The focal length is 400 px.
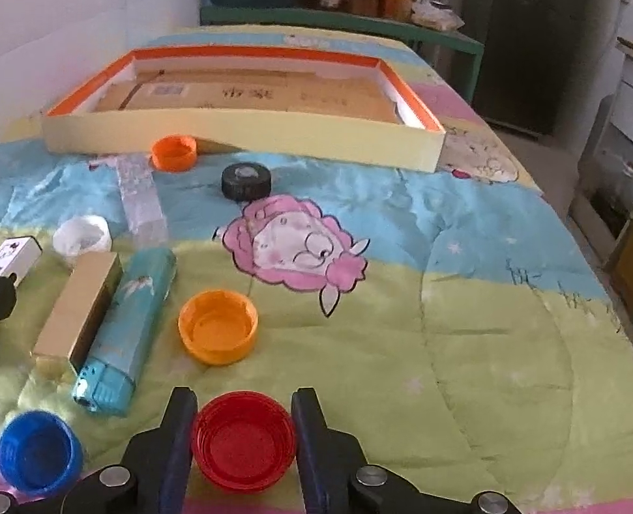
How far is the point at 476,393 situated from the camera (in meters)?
0.151

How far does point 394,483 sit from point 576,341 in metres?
0.169

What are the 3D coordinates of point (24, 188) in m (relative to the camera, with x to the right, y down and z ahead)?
(-0.196, -0.053, 0.221)

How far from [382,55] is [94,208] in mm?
565

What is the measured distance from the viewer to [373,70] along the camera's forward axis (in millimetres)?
436

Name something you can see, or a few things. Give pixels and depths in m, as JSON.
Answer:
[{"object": "blue cap", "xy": [38, 452], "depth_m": 0.102}, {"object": "red cap", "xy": [245, 442], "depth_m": 0.101}, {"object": "Hello Kitty box", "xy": [10, 257], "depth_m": 0.148}, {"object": "black tape roll", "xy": [246, 180], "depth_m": 0.227}]

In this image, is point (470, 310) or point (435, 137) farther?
point (435, 137)

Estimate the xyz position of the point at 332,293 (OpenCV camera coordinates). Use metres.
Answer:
(0.007, 0.016, 0.183)

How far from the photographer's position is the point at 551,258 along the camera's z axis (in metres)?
0.235

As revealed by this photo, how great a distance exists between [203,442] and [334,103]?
32.8cm

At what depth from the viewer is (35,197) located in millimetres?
214

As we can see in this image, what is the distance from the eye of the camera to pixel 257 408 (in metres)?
0.104

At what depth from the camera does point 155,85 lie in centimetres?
35.4

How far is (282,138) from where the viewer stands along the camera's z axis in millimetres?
263

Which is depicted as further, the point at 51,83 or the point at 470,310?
the point at 51,83

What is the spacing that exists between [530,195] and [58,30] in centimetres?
53.8

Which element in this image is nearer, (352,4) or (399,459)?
(399,459)

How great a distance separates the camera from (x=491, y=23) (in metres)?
1.661
